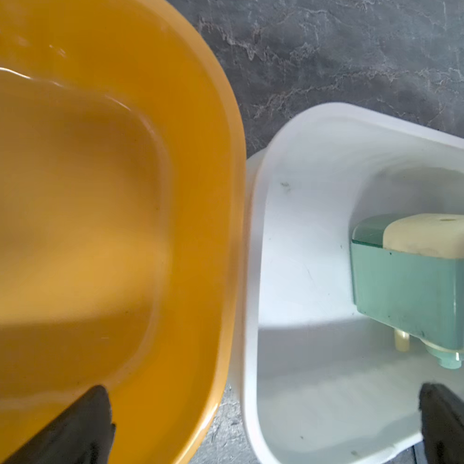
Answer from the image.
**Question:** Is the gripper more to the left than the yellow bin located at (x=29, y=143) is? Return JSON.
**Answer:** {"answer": false}

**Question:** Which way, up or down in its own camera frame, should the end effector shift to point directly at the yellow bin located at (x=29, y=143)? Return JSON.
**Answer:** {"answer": "up"}

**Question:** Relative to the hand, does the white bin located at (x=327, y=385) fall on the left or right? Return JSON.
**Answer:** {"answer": "right"}

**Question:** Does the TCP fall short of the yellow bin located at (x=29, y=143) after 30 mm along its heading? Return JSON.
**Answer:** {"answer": true}

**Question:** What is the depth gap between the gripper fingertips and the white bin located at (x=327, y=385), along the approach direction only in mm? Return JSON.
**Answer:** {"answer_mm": 80}

